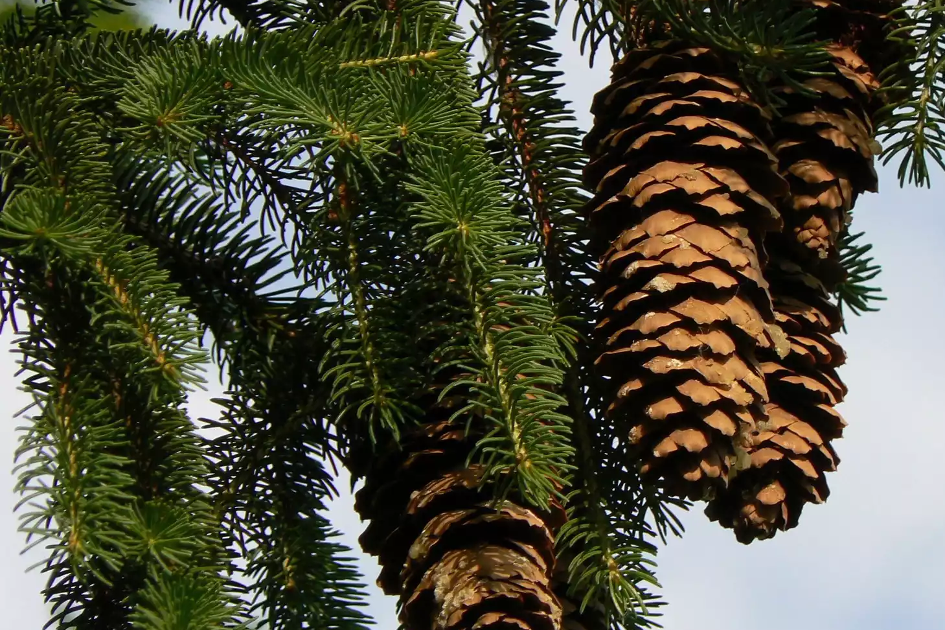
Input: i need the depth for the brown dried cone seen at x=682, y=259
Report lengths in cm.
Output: Roughly 57.7 cm.
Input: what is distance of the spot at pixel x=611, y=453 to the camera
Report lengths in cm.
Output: Roughly 60.5 cm.
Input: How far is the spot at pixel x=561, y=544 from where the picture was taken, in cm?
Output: Roughly 58.8 cm.
